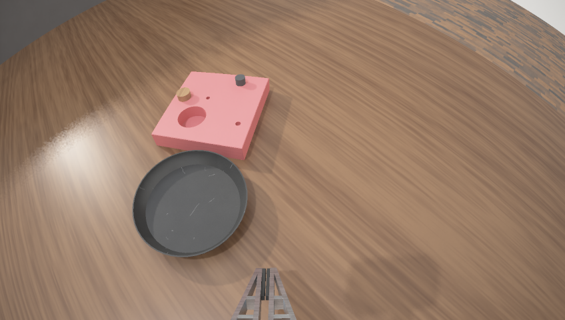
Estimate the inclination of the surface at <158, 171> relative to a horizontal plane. 61 degrees.
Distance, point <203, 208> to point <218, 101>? 11 centimetres.
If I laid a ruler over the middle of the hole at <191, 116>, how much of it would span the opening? 3 centimetres.
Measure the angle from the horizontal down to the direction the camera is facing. 54 degrees.
